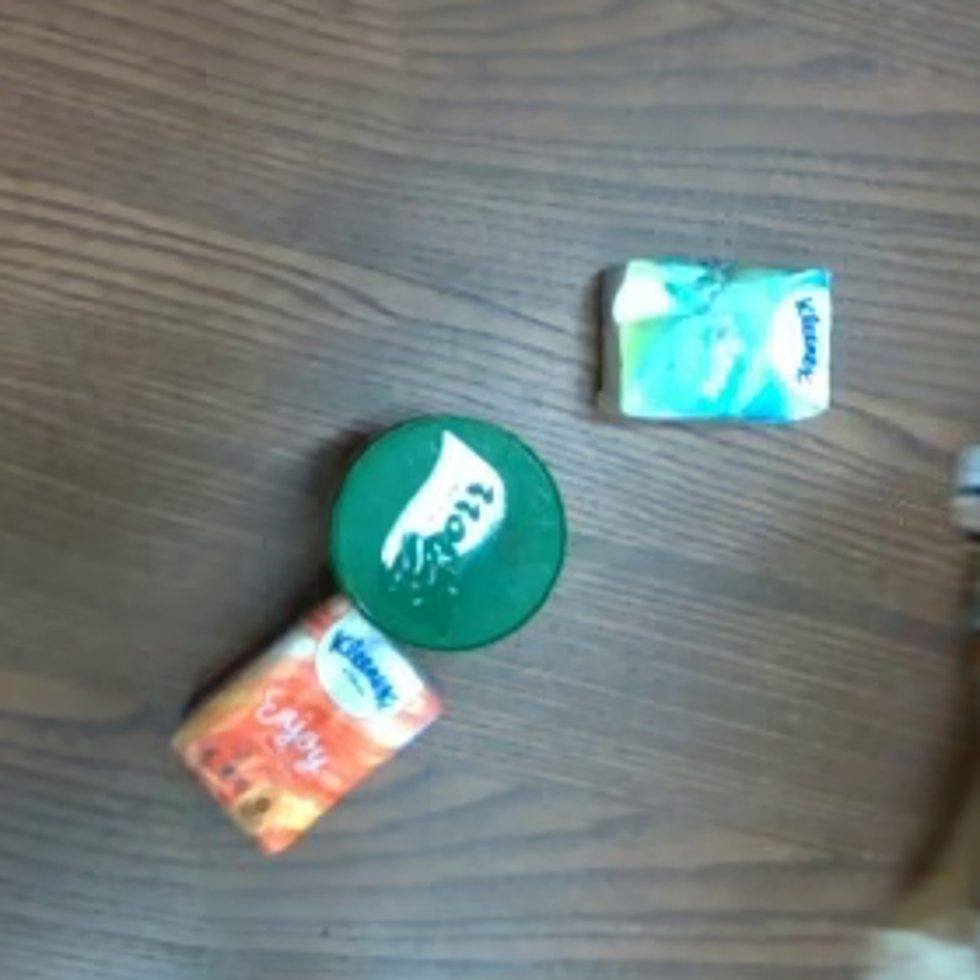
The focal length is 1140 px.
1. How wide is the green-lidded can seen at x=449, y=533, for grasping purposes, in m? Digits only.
0.063
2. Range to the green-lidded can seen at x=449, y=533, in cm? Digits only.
30.8
